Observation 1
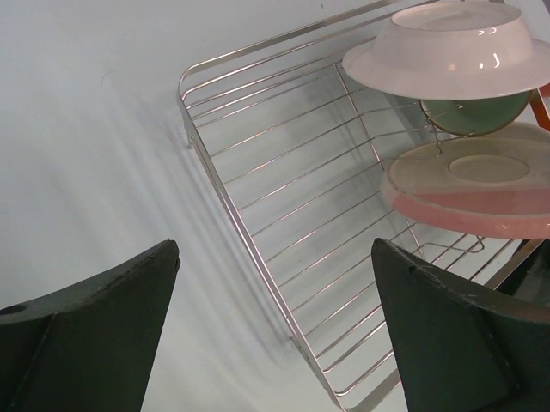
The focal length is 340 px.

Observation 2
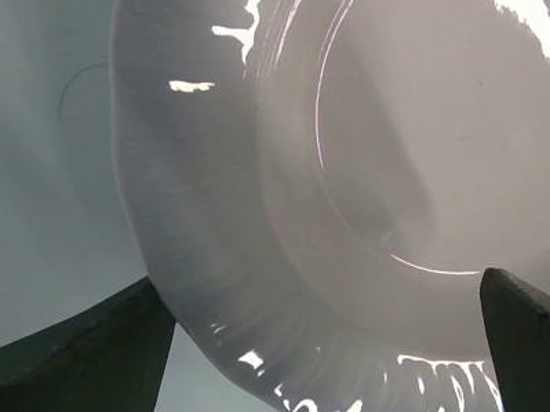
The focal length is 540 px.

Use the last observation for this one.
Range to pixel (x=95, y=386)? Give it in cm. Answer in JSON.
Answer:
{"result_cm": 10.3}
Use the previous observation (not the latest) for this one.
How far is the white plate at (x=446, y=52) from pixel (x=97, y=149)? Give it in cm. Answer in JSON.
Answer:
{"result_cm": 33.2}
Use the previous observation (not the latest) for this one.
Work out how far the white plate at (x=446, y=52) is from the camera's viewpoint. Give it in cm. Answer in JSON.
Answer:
{"result_cm": 29.7}
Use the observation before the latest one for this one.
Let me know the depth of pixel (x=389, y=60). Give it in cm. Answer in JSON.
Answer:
{"result_cm": 33.3}
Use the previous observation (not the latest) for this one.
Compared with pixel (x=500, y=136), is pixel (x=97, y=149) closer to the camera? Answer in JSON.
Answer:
{"result": true}
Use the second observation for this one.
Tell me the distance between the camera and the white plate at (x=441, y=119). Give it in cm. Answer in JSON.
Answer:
{"result_cm": 16.4}
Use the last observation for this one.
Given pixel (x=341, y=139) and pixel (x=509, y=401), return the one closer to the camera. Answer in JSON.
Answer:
{"result": "pixel (x=509, y=401)"}
